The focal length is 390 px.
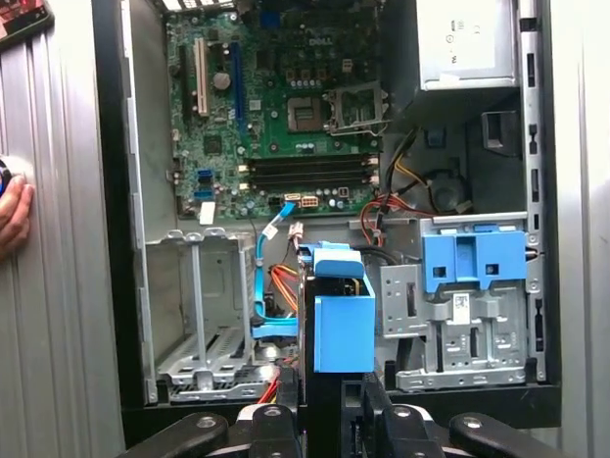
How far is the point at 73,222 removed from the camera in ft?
1.58

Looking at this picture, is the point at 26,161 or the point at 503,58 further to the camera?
the point at 26,161

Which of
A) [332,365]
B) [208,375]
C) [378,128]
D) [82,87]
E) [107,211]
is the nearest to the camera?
[332,365]

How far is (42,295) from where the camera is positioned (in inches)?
19.00

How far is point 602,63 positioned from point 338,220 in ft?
1.25

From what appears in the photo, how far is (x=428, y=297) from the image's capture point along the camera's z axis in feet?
1.04

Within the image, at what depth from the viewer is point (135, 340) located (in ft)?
1.00

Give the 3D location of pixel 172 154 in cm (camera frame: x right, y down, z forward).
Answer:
(-15.6, -8.8, 45.9)

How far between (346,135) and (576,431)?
474 millimetres

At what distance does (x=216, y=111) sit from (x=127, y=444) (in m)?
0.35

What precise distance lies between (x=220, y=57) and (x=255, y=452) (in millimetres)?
452

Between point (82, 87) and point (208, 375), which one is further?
point (82, 87)

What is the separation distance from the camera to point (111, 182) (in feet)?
0.99

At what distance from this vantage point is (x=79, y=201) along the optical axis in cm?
48.1

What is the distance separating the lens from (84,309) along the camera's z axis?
1.587ft

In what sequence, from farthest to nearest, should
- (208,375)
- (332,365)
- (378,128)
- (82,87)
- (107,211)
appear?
(82,87), (378,128), (208,375), (107,211), (332,365)

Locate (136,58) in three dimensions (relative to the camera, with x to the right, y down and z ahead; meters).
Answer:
(-0.166, -0.168, 0.384)

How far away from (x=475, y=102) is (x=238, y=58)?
0.862ft

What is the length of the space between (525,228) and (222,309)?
0.34m

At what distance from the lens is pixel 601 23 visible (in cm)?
47.4

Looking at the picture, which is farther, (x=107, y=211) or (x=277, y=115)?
(x=277, y=115)

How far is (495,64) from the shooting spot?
0.32 metres

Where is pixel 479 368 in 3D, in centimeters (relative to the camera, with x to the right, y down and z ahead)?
(14.5, 11.6, 31.6)
